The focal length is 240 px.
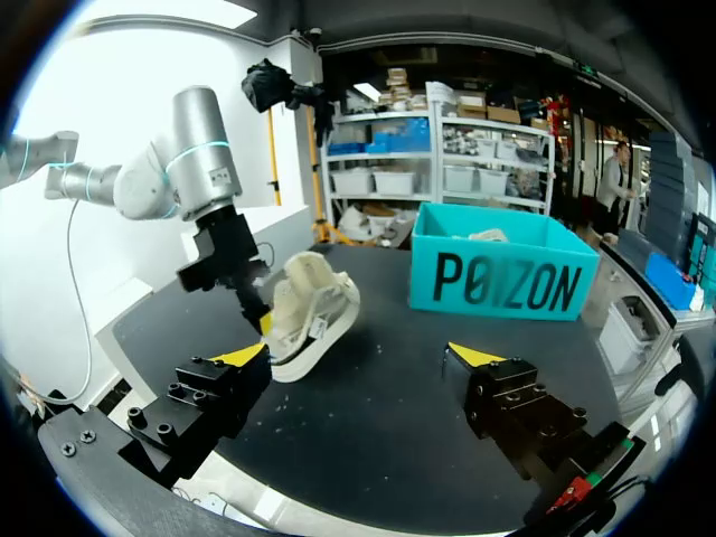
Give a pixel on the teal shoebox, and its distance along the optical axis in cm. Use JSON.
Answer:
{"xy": [505, 282], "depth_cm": 37.5}

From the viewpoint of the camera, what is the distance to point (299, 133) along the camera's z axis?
7.076 feet

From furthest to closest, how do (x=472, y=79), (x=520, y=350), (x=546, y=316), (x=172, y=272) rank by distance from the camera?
1. (x=472, y=79)
2. (x=172, y=272)
3. (x=546, y=316)
4. (x=520, y=350)

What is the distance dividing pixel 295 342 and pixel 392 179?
2310mm

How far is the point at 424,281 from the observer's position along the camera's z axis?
43.3 cm

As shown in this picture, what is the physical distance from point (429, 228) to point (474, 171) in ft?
5.85

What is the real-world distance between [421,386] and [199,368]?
0.31 m

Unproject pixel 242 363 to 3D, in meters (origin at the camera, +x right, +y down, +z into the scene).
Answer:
(-0.046, 0.038, 0.078)

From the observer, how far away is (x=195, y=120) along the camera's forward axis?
0.20 meters

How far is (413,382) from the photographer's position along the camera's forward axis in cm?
30.8

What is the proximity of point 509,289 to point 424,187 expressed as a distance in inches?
87.57

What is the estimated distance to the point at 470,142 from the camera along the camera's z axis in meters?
1.85

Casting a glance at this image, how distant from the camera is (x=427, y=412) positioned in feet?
0.85

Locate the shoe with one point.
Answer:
(316, 311)

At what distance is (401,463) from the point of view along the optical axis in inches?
7.80

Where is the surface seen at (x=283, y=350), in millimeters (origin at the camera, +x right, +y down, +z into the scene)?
(-112, 126, 321)

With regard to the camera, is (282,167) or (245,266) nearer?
(245,266)

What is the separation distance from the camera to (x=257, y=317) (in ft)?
1.01
